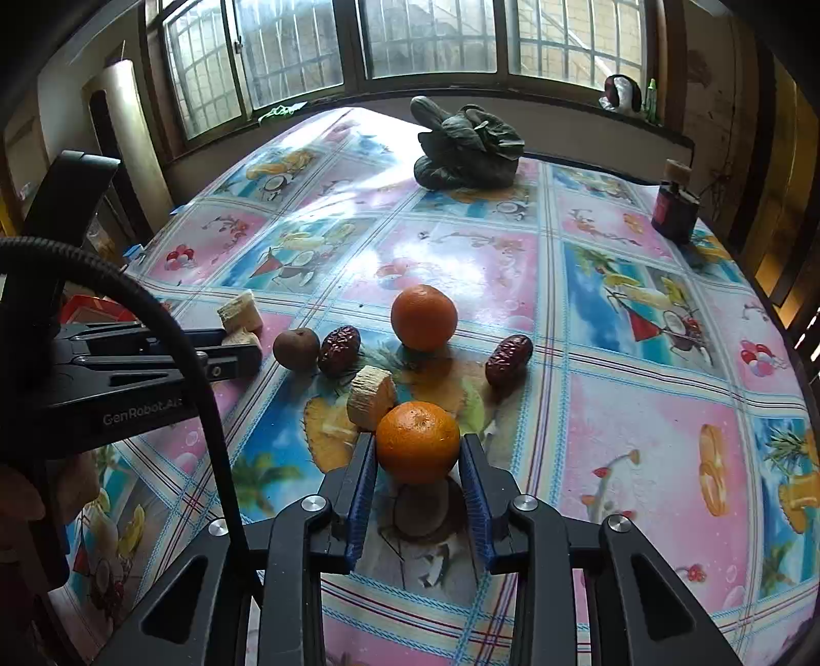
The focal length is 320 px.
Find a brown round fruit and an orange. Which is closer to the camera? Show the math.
Brown round fruit: pixel (294, 348), depth ~ 15.8 cm
Orange: pixel (416, 438), depth ~ 11.2 cm
Depths: 11.2 < 15.8
Closer: orange
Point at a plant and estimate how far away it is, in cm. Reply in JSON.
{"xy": [254, 475], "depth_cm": 13.5}
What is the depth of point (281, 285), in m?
0.230
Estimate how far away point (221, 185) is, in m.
0.342
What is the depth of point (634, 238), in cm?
25.0
